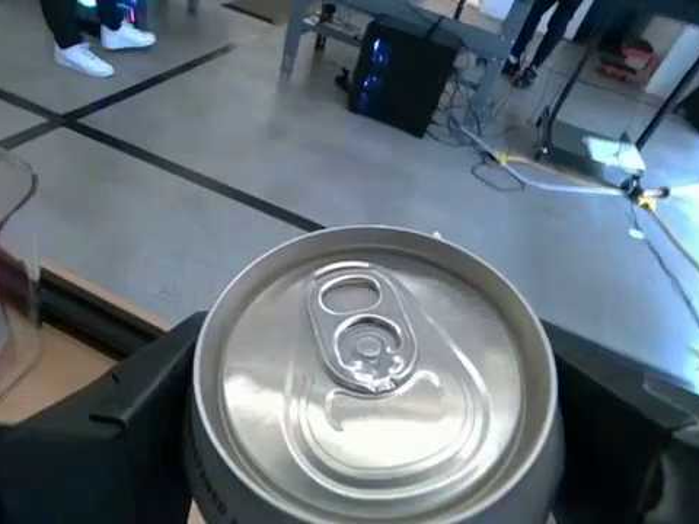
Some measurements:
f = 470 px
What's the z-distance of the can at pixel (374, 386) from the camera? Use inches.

about 3.1 inches

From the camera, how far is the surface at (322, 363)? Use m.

about 0.081 metres

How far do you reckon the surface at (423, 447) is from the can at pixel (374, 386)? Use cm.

about 1.2 centimetres

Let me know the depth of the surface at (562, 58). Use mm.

about 3717 millimetres

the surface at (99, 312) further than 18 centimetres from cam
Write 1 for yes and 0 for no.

1

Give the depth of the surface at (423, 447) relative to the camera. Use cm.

about 7.3 centimetres

